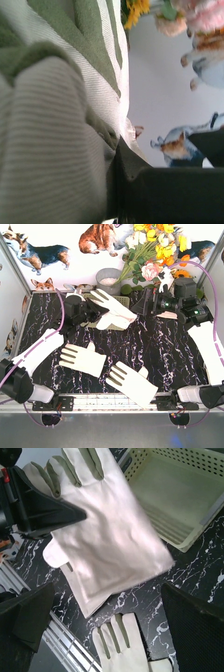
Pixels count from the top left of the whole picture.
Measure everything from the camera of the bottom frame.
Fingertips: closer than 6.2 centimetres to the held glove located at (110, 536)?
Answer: no
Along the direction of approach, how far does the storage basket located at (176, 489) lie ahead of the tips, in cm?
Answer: about 37.9 centimetres
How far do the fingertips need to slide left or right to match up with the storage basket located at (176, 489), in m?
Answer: right: 0.175 metres
